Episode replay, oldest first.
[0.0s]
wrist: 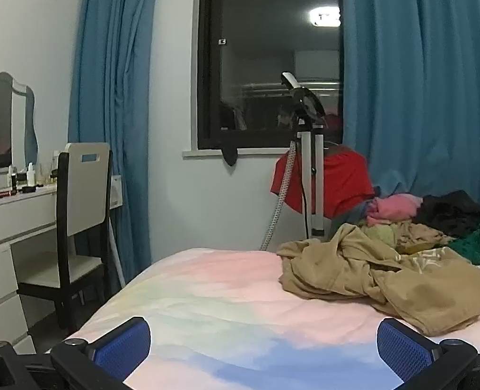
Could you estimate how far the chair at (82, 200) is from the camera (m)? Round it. I'd estimate 1.3 m.
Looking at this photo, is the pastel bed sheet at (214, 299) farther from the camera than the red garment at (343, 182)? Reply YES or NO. NO
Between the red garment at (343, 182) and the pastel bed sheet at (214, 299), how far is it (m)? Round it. They're about 1.0 m apart.
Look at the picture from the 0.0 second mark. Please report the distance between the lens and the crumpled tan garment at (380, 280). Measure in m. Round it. It's about 0.5 m away.
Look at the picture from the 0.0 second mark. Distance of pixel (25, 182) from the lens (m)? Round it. It's 1.4 m away.
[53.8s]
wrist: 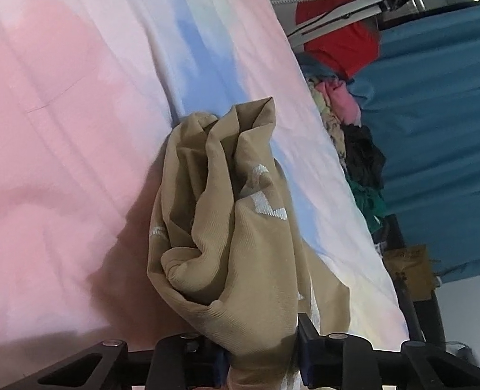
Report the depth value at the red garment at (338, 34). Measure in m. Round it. The red garment at (338, 34) sits about 1.2 m away.
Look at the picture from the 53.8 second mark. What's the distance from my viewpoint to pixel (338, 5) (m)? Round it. 1.1 m from the camera.
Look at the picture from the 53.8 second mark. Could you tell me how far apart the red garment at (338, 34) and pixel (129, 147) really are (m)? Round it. 1.2 m or so.
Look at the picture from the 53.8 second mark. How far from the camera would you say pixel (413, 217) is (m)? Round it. Approximately 1.9 m.
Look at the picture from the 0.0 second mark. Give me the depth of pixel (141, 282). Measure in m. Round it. 0.6 m.
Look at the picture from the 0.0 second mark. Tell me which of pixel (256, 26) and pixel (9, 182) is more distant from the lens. Pixel (256, 26), it's more distant.
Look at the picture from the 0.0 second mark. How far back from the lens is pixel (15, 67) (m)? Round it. 1.4 m from the camera.
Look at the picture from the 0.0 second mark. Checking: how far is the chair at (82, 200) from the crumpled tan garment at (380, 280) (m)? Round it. Around 1.1 m.
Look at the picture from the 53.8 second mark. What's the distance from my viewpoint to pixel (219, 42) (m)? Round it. 0.4 m.
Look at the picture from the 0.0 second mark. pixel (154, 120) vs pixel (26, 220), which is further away My answer is pixel (154, 120).
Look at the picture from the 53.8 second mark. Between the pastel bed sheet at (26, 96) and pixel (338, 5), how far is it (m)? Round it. Looks like 1.2 m.
